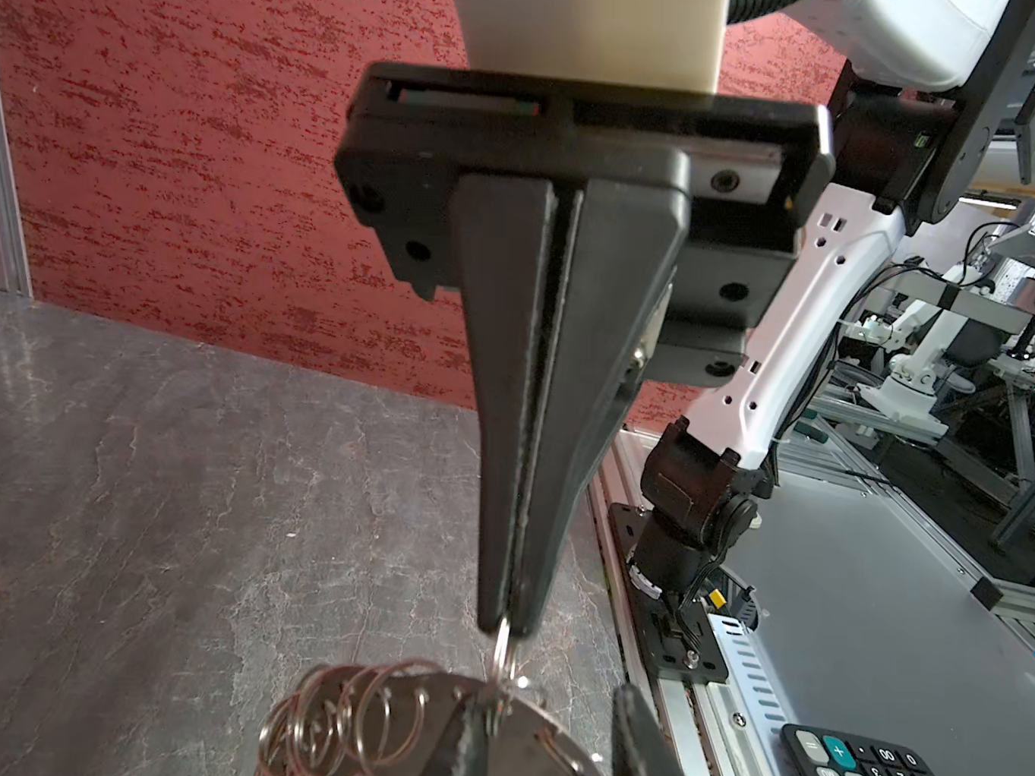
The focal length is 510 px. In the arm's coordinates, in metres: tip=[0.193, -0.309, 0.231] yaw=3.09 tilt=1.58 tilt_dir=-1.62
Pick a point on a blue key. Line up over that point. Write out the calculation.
Blue key: pixel (837, 746)
Going straight down, the gripper lands: below the picture
Offset right in the picture: about 0.273 m
Offset up in the picture: about 0.170 m
Picture right, in the arm's axes = (cos(yaw), sin(yaw)) = (cos(3.09), sin(3.09)) = (-0.999, 0.052)
Picture up, in the arm's axes = (-sin(yaw), cos(yaw)) = (-0.052, -0.999)
Move = offset right * picture right + offset up * picture up = 0.273 * (-0.999, 0.052) + 0.170 * (-0.052, -0.999) = (-0.282, -0.156) m
New position = tip + move = (0.193, -0.309) + (-0.282, -0.156) = (-0.089, -0.465) m
Distance to move = sqrt((-0.282)^2 + (-0.156)^2) = 0.322 m
Lined up already (within 0.02 m)? 0.322 >= 0.02, so no
